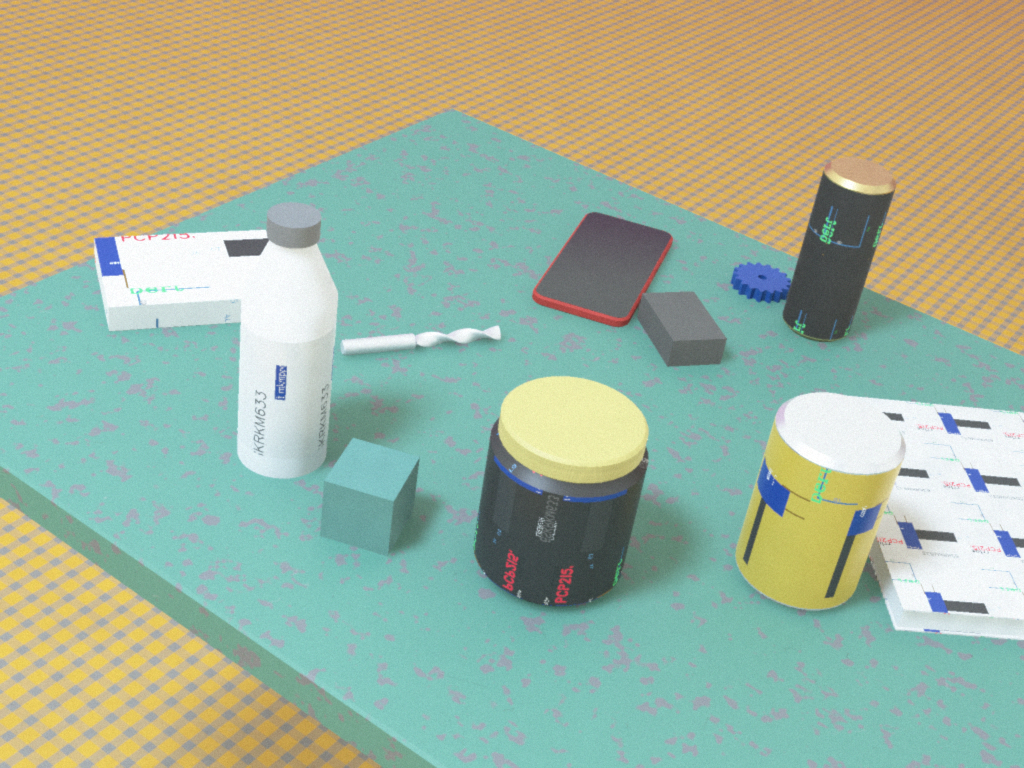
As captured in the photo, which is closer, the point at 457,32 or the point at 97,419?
the point at 97,419

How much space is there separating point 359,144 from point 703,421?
181.3 cm

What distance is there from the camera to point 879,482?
0.766 meters

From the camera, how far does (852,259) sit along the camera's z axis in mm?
1028

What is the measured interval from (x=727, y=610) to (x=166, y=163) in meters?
1.911

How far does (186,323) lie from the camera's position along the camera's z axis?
973 mm

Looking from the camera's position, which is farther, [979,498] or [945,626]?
[979,498]

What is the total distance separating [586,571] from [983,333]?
179.2 centimetres

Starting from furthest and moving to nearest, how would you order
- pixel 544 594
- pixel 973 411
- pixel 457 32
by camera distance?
pixel 457 32 > pixel 973 411 > pixel 544 594

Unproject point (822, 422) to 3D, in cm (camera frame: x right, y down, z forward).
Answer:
(17.4, 2.2, 78.5)

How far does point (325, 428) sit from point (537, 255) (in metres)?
0.327

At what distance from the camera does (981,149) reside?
305.4 cm

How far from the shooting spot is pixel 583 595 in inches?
30.96

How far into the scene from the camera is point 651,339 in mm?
1041

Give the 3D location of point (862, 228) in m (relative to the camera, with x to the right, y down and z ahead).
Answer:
(0.254, -0.113, 1.013)

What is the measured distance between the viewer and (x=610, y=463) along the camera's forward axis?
738 millimetres

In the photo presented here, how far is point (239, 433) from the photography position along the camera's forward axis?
0.854 metres
